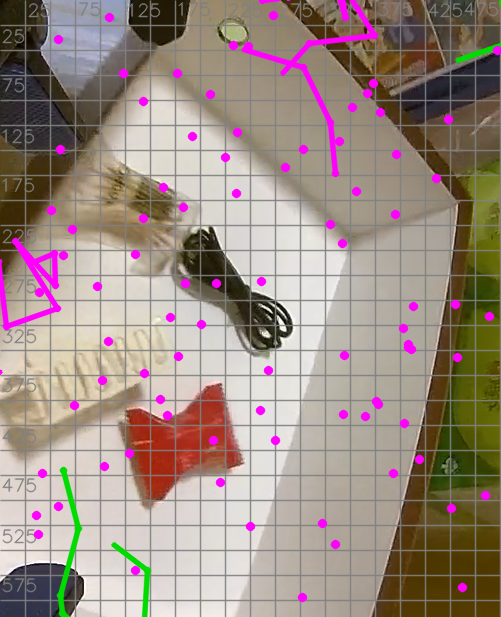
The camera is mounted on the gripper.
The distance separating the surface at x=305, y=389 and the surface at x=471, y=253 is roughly 160 millimeters.
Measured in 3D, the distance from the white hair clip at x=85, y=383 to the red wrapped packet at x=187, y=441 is 83 millimeters.
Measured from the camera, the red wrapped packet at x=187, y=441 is 349 millimeters away.
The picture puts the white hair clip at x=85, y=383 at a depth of 291 millimeters.
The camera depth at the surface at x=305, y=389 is 453 millimeters.
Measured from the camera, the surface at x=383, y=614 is 300 millimeters away.
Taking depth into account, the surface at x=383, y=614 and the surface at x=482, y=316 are 218 millimeters apart.
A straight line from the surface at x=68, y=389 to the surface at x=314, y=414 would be 201 millimeters long.
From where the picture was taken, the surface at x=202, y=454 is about 355 millimeters away.
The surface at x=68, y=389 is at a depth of 282 millimeters.
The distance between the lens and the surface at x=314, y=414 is 432 millimeters.
